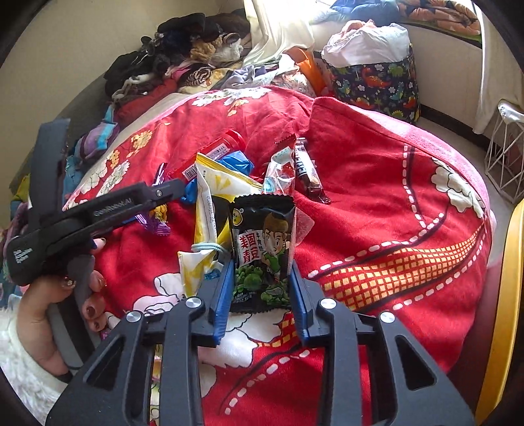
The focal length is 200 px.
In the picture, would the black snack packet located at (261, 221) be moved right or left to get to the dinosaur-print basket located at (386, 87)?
right
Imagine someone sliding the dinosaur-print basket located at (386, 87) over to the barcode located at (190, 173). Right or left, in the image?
left
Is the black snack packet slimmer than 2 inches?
yep
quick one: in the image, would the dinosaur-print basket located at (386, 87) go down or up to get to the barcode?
down
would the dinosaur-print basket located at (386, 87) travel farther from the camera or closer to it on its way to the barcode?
closer
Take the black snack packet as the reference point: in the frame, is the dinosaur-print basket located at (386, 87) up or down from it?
up
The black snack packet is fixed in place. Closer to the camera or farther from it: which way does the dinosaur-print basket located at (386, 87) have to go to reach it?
closer
